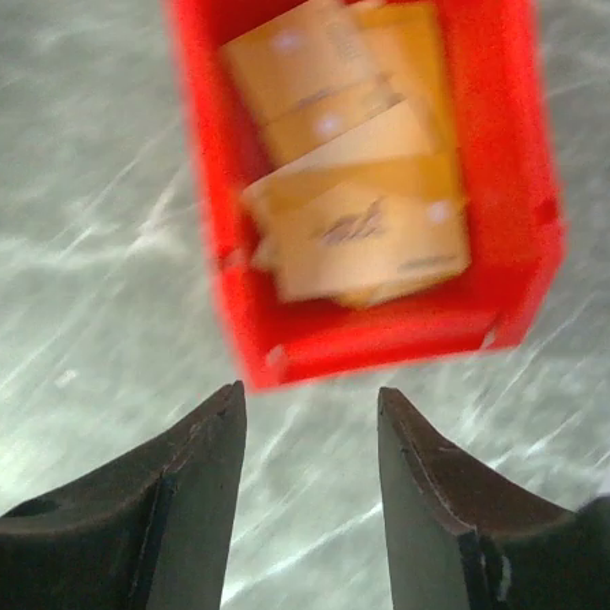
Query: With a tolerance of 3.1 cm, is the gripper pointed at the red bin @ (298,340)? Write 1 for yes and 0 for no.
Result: 0
